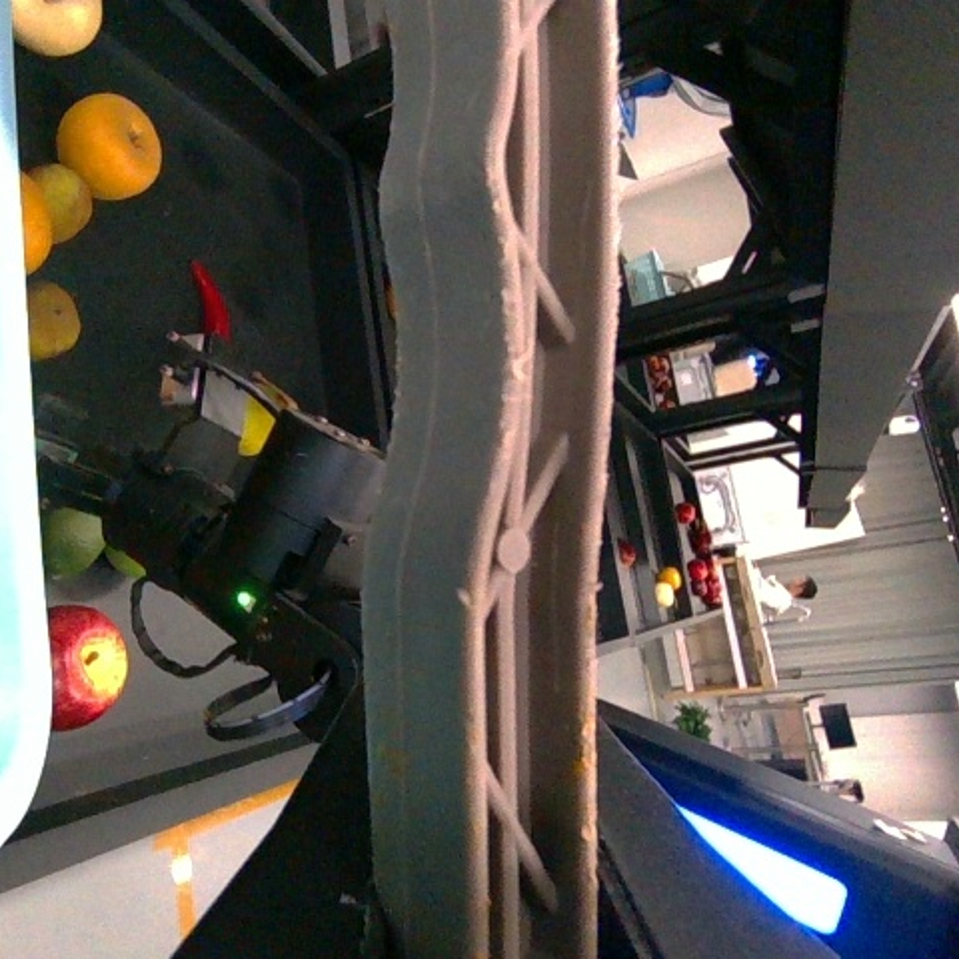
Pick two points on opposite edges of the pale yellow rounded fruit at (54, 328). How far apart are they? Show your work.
Physical size ≈ 5.2 cm
Edge pixels: (54, 284), (54, 356)
Size in pixels = 356 - 284 = 72 px
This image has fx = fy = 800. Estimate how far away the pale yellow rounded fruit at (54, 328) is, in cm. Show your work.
Distance = focal length × physical size / size in pixels = 800 × 5.2 / 72 = 57.8 cm
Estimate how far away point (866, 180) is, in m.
0.49
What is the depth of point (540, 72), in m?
0.07
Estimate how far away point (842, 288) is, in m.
0.68
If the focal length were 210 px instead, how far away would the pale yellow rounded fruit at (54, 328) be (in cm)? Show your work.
Distance = focal length × physical size / size in pixels = 210 × 5.2 / 72 = 15.2 cm
